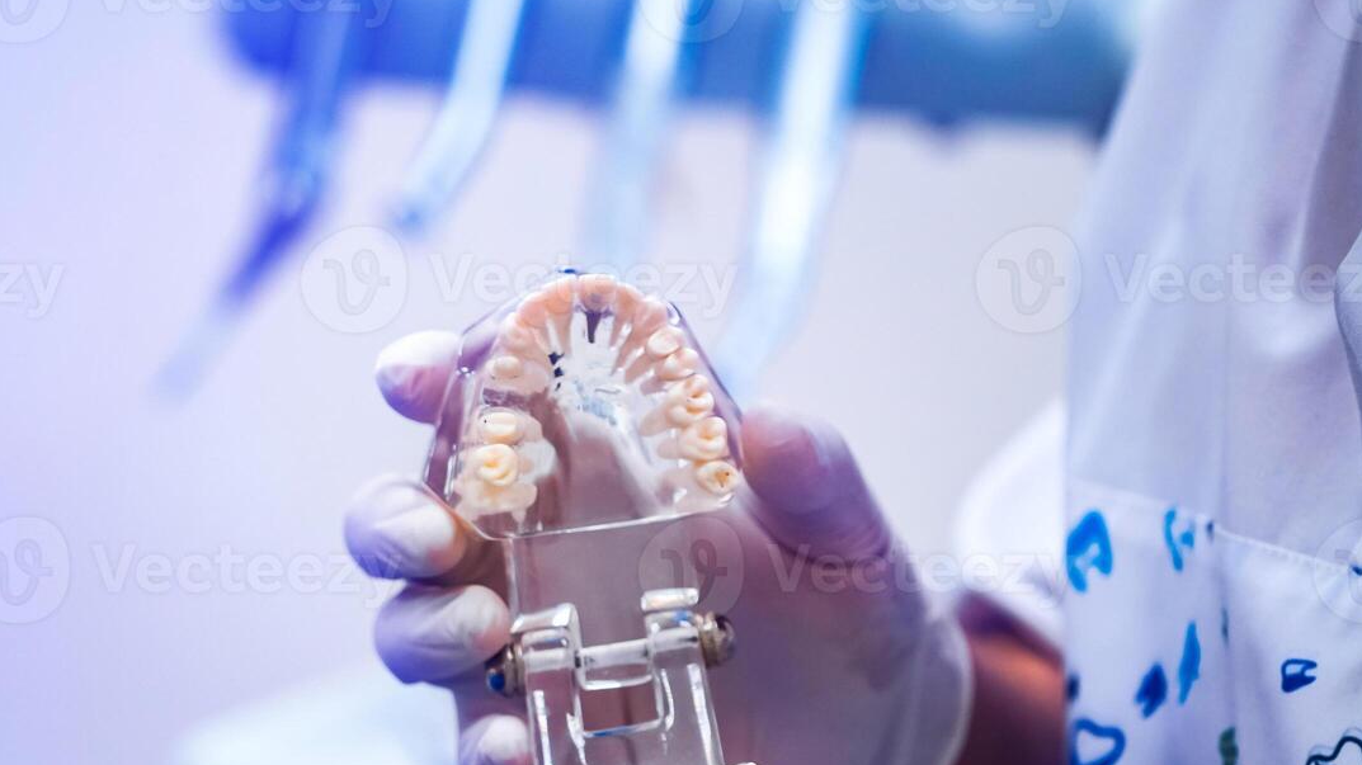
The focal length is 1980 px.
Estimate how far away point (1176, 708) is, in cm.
44.8
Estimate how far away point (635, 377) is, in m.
0.400
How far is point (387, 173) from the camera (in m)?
0.542
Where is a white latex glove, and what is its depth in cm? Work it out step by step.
Position in the image: (793, 617)
Edge pixels: (350, 516), (966, 707)
Span in pixels = √((966 - 350)² + (707 - 516)²) = 645 px
Physical span ≈ 15.4 cm
Distance from the camera = focal length · physical span / span in pixels = 1980 · 15.4 / 645 = 47.3 cm
